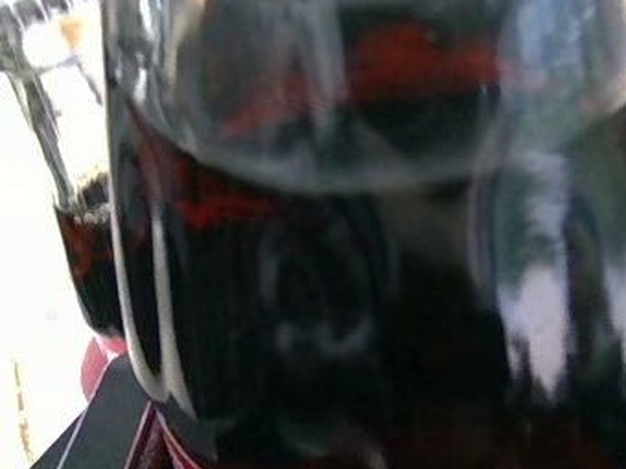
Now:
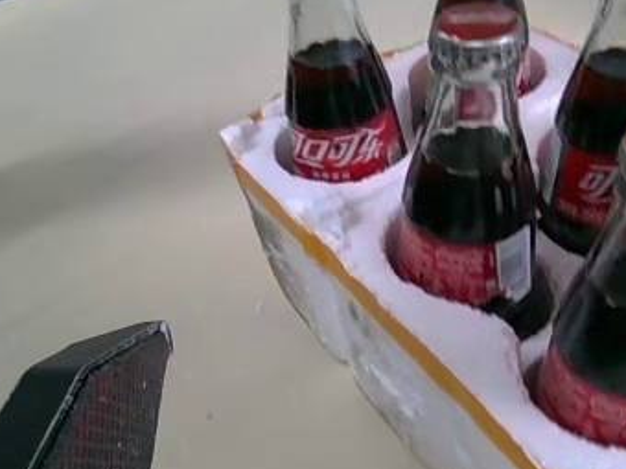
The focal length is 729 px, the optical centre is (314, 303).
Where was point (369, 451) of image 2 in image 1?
out of view
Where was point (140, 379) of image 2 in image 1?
on the gripper
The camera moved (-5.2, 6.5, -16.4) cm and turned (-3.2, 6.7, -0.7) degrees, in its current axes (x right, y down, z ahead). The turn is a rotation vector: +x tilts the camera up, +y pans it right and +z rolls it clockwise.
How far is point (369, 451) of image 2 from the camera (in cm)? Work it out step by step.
Match in image 1: out of view, so can't triangulate
Depth by eye: about 30.9 cm
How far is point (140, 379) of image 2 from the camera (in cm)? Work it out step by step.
Match in image 1: it moves with the camera, so can't triangulate
Depth by eye: about 9.1 cm
